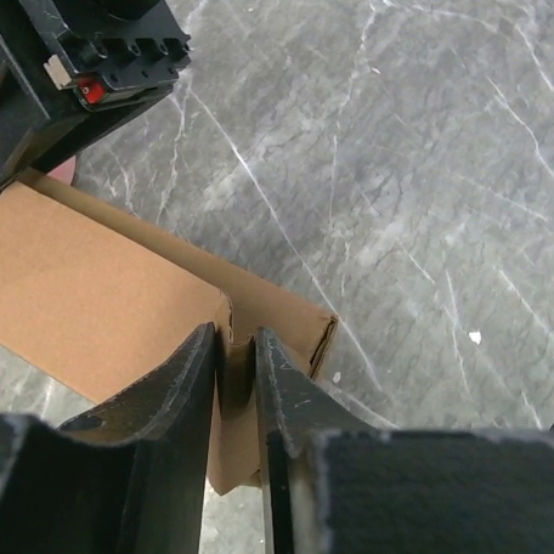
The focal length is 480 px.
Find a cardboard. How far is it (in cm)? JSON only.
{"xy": [75, 283], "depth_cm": 18.9}
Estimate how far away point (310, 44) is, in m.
0.468
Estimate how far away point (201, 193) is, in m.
0.421
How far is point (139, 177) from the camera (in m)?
0.434
